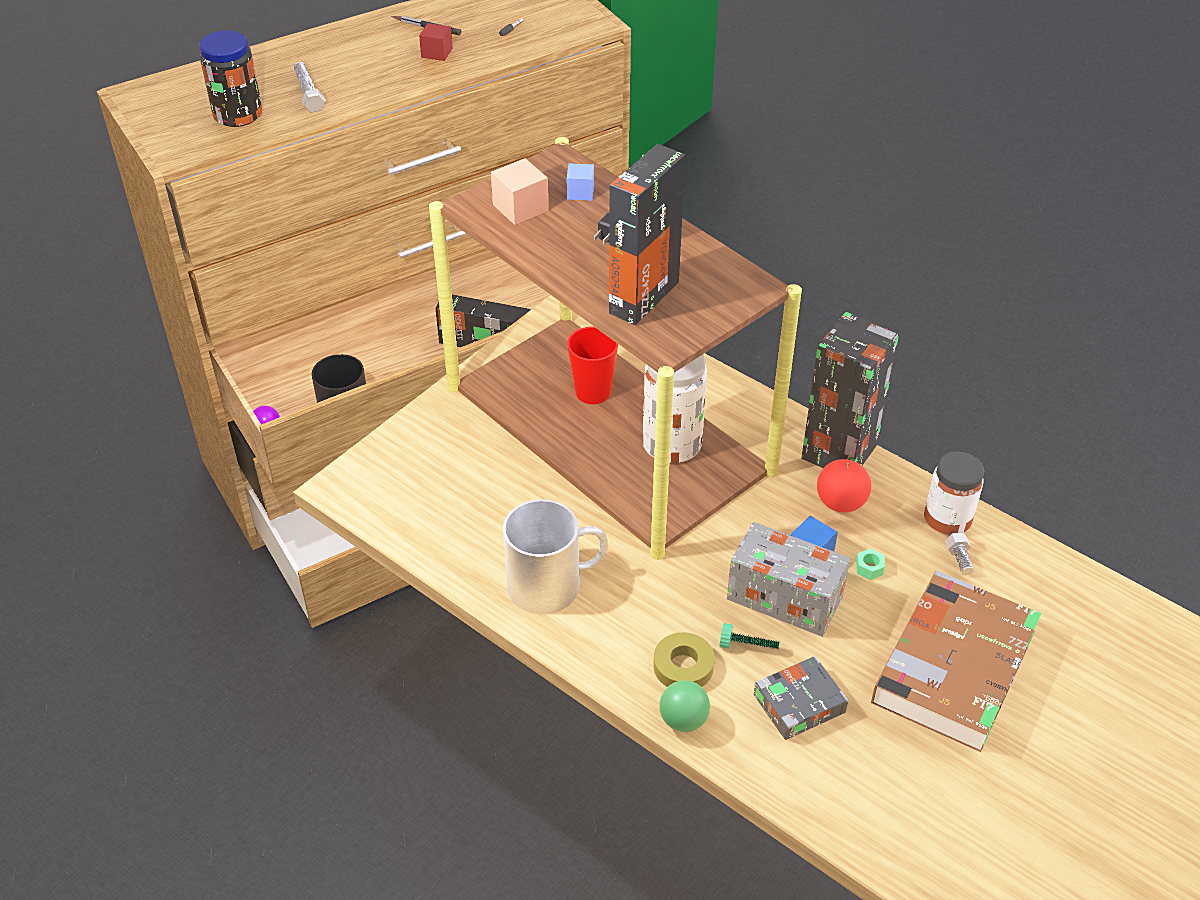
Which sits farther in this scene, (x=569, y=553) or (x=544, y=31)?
(x=544, y=31)

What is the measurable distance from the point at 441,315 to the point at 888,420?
4.406 feet

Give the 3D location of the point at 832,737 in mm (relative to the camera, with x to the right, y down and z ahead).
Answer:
(259, 321, 1616)

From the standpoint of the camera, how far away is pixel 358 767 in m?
2.409

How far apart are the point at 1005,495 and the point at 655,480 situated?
1352mm

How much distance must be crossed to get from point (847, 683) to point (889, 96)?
8.216 feet

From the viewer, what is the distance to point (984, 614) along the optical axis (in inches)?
66.59

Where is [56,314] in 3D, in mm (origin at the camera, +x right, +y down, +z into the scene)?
(-1202, -300, 3204)

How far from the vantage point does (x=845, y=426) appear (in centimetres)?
182.8

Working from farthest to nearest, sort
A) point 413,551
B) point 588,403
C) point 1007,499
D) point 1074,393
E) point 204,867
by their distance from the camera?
1. point 1074,393
2. point 1007,499
3. point 204,867
4. point 588,403
5. point 413,551

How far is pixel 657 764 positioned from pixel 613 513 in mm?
733

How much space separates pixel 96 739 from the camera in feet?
8.025

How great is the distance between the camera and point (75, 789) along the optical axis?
7.807ft

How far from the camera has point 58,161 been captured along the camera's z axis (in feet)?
11.834

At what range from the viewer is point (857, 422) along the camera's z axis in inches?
71.34

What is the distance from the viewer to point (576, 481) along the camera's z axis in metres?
1.871

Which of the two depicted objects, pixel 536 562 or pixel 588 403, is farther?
pixel 588 403
